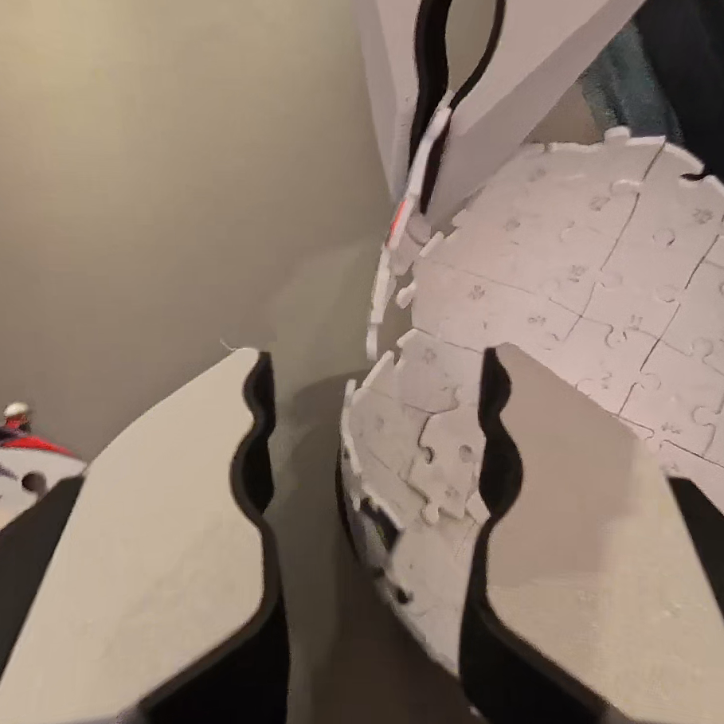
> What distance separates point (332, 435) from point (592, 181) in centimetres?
Approx. 10.1cm
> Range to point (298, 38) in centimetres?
Approx. 25.1cm
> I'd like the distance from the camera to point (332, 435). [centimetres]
Approx. 19.8cm
